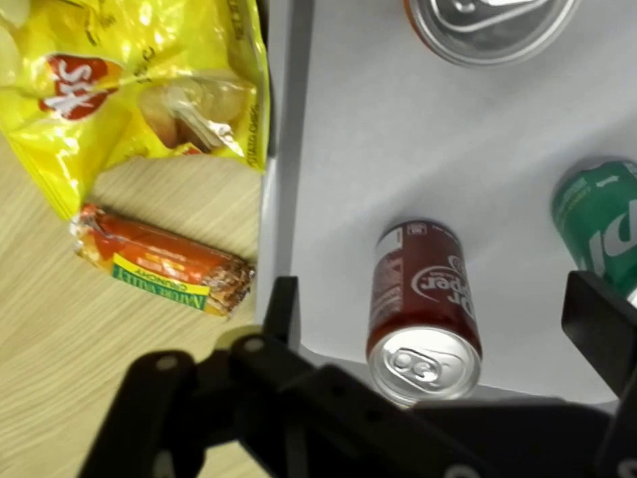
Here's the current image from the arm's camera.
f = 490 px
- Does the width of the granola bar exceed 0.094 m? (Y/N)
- N.
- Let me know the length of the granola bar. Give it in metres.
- 0.124 m.
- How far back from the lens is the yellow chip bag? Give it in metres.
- 0.259 m.
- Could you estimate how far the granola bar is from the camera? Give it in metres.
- 0.329 m.
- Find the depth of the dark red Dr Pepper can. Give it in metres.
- 0.247 m.
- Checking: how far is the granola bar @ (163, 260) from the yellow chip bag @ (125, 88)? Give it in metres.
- 0.117 m.
